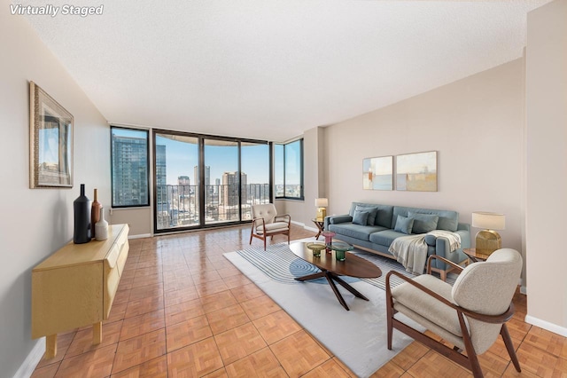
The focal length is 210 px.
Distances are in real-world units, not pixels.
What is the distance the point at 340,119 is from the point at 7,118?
16.5ft

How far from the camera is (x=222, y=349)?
1.72 meters

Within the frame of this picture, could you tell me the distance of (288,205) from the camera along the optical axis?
286 inches

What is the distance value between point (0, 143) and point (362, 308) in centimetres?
323

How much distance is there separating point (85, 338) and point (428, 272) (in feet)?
11.3

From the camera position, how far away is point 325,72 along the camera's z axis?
2.87 metres

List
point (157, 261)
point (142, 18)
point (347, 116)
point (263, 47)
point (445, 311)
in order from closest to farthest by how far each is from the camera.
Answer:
point (445, 311) < point (142, 18) < point (263, 47) < point (157, 261) < point (347, 116)

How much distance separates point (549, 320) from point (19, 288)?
4.31m

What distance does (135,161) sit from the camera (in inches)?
209

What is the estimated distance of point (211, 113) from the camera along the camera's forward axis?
4.43 meters

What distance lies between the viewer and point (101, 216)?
94.3 inches

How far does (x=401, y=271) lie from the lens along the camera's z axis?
121 inches

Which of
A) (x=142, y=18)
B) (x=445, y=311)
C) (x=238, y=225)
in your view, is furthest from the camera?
(x=238, y=225)

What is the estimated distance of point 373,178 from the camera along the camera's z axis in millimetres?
4539

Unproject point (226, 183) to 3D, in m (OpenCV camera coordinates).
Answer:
(-1.78, -0.18, 6.62)

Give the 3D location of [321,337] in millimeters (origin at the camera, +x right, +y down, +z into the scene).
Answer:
(322, 1270, 1817)

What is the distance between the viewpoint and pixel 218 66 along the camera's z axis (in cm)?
268

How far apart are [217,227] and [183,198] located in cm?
128

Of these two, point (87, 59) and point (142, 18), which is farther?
point (87, 59)

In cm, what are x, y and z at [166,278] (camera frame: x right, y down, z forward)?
(-169, 128, 305)

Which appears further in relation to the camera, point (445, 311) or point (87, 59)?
point (87, 59)

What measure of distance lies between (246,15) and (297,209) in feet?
17.9

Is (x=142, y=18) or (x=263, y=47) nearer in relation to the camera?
(x=142, y=18)
